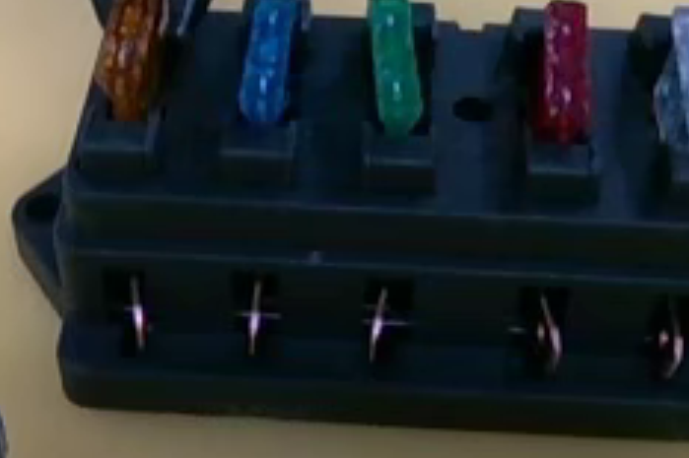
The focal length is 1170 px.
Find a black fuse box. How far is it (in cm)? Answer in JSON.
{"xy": [462, 270], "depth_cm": 12.9}
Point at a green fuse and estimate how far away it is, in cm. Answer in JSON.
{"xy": [391, 19], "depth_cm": 13.3}
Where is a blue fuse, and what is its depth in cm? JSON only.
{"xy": [273, 10], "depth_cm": 13.4}
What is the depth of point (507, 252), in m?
0.128
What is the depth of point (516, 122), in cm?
13.4
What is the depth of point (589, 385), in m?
0.136
